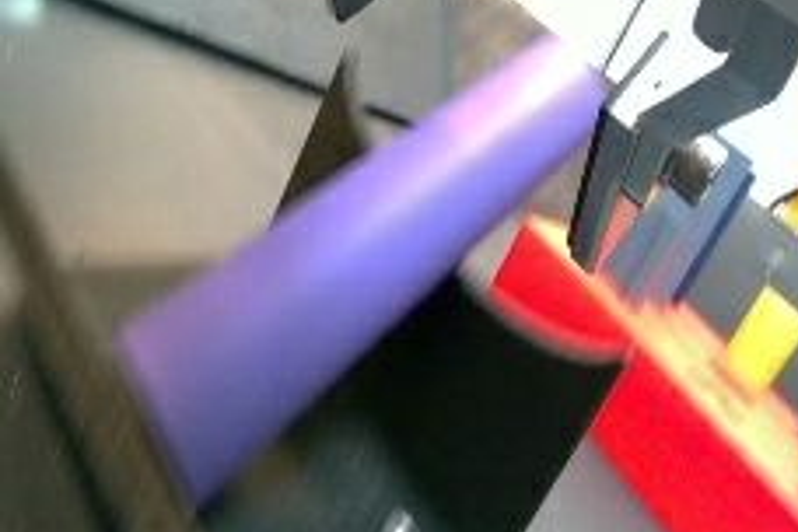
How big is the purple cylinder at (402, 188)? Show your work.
True span ≈ 14.2 cm
Opposite edges: (152, 426), (556, 43)
Span in pixels = √((556 - 152)² + (426 - 43)²) = 557 px
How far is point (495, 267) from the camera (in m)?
0.41
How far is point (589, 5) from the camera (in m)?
2.37
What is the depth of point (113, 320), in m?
0.14
